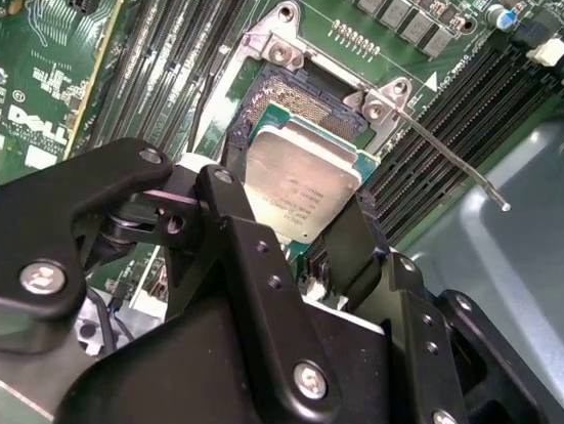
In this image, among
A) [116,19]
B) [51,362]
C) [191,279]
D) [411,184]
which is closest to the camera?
[51,362]

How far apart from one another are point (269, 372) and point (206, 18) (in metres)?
0.135

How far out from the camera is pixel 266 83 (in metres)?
0.164

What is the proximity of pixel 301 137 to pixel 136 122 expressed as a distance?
0.253 ft

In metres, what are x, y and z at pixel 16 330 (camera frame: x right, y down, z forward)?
(-0.038, 0.017, 0.056)

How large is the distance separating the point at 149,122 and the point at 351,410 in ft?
0.472

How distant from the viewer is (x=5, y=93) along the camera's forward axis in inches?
6.61

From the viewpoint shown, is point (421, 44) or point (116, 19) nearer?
point (116, 19)

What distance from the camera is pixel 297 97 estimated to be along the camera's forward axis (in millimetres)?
168

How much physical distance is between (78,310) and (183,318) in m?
0.018

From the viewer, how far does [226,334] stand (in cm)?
7.2

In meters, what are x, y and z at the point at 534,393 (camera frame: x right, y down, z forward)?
(0.057, 0.041, 0.094)

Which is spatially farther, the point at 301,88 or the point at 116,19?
the point at 301,88

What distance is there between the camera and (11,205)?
0.069 meters

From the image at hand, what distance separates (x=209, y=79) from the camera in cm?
16.5

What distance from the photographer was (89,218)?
8.3cm

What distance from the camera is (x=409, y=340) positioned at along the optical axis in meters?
0.088

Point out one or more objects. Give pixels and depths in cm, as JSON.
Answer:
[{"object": "cpu", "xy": [301, 187], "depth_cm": 14.9}]
